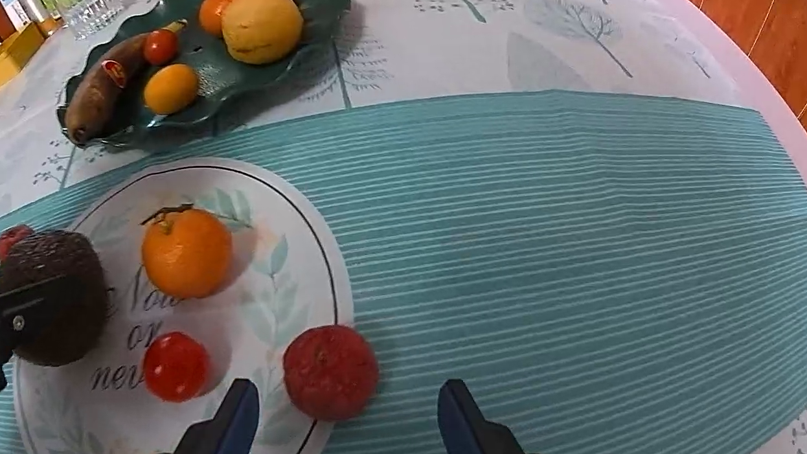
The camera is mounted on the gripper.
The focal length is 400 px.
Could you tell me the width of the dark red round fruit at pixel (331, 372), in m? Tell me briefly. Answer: Close to 0.032 m.
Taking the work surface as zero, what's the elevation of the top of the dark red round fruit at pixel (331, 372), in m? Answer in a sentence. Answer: Its top is 0.026 m up.
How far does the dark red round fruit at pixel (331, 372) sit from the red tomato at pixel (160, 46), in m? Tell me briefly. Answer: About 0.273 m, straight-line.
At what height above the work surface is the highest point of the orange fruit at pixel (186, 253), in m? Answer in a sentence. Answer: Its top is 0.033 m up.
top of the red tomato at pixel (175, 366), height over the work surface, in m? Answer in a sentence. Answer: Its top is 0.022 m up.
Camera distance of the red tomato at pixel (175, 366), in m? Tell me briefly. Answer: Maybe 0.138 m.
